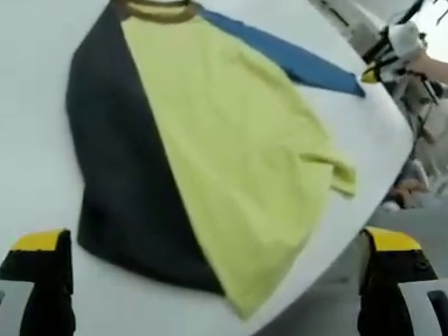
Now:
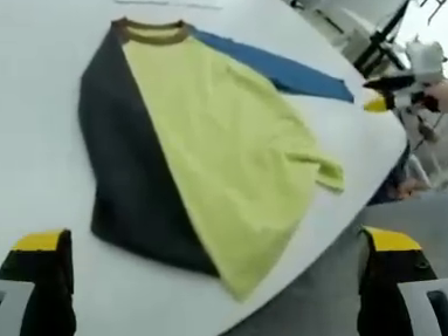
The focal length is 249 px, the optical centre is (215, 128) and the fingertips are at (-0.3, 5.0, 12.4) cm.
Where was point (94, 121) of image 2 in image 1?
[85, 107]
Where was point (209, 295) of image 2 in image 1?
[211, 314]
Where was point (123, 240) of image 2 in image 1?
[115, 254]
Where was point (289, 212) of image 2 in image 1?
[301, 220]
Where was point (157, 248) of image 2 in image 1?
[153, 263]
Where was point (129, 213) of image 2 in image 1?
[122, 220]
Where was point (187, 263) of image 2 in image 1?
[187, 280]
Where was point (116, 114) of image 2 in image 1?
[112, 99]
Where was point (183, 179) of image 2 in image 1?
[185, 179]
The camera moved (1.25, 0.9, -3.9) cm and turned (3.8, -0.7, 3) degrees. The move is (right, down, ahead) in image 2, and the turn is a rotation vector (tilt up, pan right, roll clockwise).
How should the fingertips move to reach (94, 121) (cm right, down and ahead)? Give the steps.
Same point in image 1: (85, 107)
Lens distortion: too large to triangulate
Depth by eye ≈ 24.4 cm
Right of the camera ≈ -13.0 cm
Down from the camera ≈ -0.7 cm
Offset = (right, down, depth) − fingertips = (-13.0, -0.7, 24.4) − (-0.3, 5.0, 12.4) = (-12.7, -5.7, 12.0) cm
Would the fingertips close on that exact spot? no
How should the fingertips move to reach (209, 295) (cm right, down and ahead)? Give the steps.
Same point in image 1: (211, 314)
Lens distortion: too large to triangulate
Depth by eye ≈ 19.3 cm
Right of the camera ≈ -0.5 cm
Down from the camera ≈ 15.5 cm
Offset = (right, down, depth) − fingertips = (-0.5, 15.5, 19.3) − (-0.3, 5.0, 12.4) = (-0.2, 10.5, 6.9) cm
Would the fingertips close on that exact spot? no
